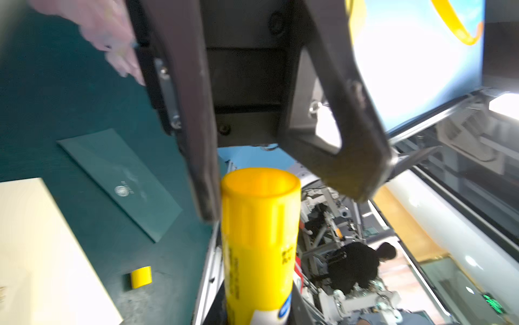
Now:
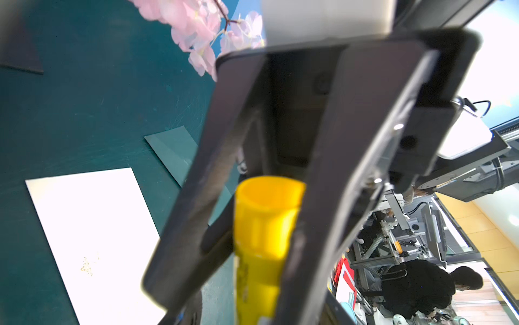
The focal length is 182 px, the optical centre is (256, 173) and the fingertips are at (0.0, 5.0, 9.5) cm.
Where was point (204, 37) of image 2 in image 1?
[122, 38]
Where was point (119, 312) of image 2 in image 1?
out of view
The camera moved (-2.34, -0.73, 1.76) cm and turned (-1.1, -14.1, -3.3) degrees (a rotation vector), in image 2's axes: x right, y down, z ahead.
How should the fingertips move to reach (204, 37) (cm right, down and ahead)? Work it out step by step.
Match in image 1: (122, 38)
Lens distortion: small
With the camera's turn undone = (122, 38) rotated by (1.1, 14.1, 3.3) degrees = (187, 45)
Shift in x = 187 - 204 = -17 px
Pixels from centre = 187 - 256 = -69 px
Depth = (focal length × move right - pixels from centre × move ahead) / shift = (182 × (-2.34) - (-69) × 1.76) / (-17) = (-425.88 - (-121.44)) / (-17) = -304.44 / (-17) = 17.9 cm
Right of the camera ≈ -5.2 cm
Down from the camera ≈ -12.5 cm
Offset = (right, down, depth) - fingertips = (-5.2, -12.5, 17.9) - (0.0, 5.0, 9.5) = (-5.2, -17.5, 8.4) cm
Would the fingertips close on that exact spot? no
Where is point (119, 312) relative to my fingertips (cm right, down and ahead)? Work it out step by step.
Match in image 1: out of view, so can't triangulate
Depth ≈ 21.7 cm
Right of the camera ≈ -16.4 cm
Down from the camera ≈ 15.5 cm
Offset = (right, down, depth) - fingertips = (-16.4, 15.5, 21.7) - (0.0, 5.0, 9.5) = (-16.4, 10.5, 12.2) cm
Would the fingertips close on that exact spot? no
